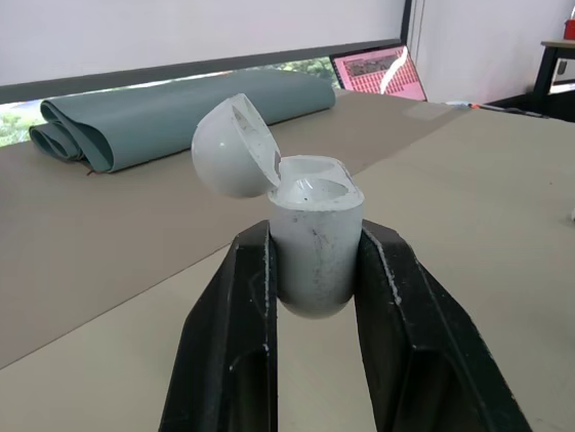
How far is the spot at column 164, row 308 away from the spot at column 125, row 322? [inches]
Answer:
0.8 in
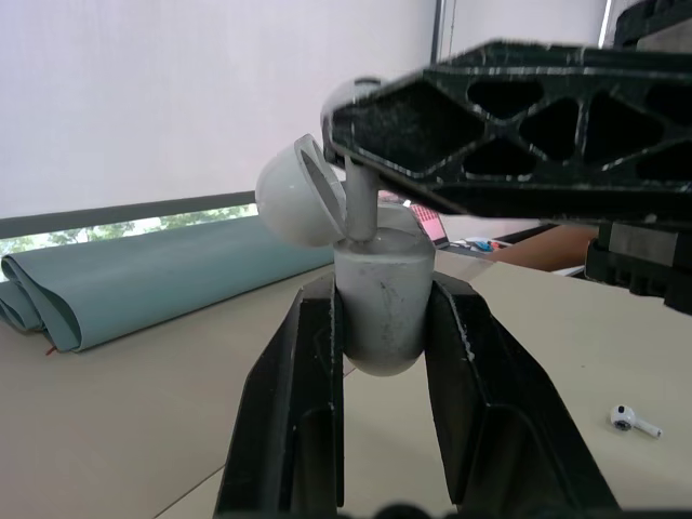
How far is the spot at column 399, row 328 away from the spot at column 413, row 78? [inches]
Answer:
1.7 in
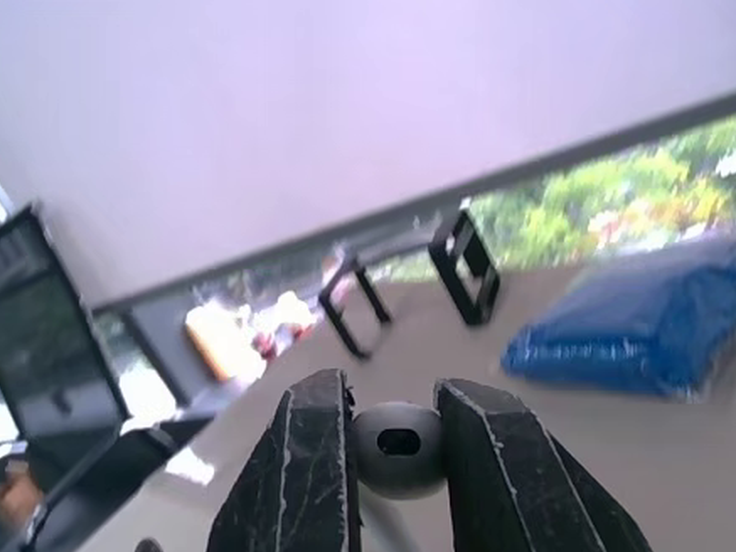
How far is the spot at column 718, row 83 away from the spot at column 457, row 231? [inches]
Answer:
13.9 in
